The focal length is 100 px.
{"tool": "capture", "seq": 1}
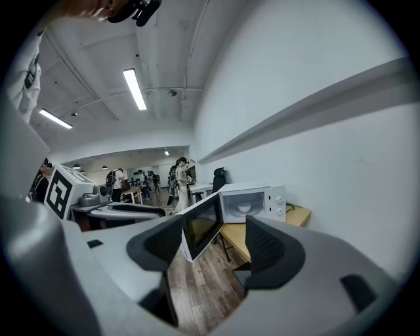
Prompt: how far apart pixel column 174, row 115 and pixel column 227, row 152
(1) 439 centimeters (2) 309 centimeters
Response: (2)

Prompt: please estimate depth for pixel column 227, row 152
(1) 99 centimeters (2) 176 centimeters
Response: (2)

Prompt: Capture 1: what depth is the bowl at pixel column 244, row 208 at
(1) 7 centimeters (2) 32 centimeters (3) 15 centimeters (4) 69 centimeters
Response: (4)

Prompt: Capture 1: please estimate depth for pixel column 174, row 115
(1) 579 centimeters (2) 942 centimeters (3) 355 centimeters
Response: (3)

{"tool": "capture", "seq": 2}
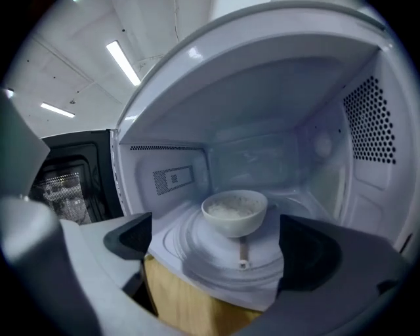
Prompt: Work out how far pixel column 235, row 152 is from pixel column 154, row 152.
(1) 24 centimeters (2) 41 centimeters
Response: (1)

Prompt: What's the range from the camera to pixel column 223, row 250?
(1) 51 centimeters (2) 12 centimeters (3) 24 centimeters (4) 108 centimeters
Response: (2)

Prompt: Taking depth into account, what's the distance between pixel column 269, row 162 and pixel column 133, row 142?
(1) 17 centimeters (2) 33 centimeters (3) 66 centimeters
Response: (2)

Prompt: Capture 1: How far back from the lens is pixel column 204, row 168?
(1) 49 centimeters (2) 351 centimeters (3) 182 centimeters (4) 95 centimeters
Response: (2)

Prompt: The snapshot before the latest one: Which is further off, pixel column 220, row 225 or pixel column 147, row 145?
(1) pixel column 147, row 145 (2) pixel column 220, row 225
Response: (1)

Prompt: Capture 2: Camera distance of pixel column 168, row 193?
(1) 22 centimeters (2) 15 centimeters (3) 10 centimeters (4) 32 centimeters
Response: (1)

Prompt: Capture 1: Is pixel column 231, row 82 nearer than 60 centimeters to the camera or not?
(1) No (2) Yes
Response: (1)

